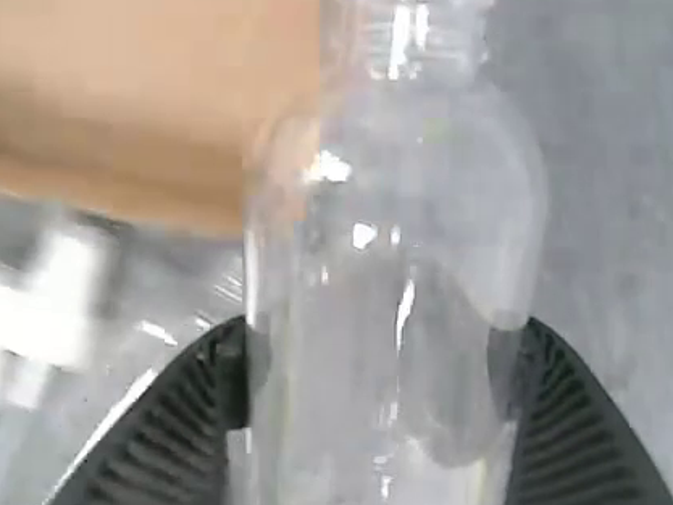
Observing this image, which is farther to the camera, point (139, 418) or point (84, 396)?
point (84, 396)

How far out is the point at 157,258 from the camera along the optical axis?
9.76 inches

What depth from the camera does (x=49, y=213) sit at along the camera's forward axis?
244mm

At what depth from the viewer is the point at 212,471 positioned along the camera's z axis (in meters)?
0.10

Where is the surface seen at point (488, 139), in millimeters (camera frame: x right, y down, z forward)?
(49, -37, 231)

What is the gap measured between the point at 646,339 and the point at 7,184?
219mm

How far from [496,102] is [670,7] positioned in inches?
2.81

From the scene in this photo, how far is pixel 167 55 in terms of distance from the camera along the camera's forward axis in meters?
0.23

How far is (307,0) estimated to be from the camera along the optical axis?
23.2 cm

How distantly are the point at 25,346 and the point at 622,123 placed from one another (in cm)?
20.9

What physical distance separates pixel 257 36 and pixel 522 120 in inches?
3.63

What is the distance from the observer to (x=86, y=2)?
0.23 metres

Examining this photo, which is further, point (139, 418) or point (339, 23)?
point (339, 23)

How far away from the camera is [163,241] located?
0.811ft

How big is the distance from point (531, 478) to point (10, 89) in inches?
7.99

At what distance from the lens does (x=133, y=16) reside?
0.23m

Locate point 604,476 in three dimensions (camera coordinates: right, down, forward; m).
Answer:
(0.034, 0.029, 0.091)

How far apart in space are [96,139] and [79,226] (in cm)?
2.9

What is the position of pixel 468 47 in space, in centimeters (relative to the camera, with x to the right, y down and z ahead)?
(4.3, -6.6, 23.0)

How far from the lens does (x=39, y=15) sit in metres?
0.23
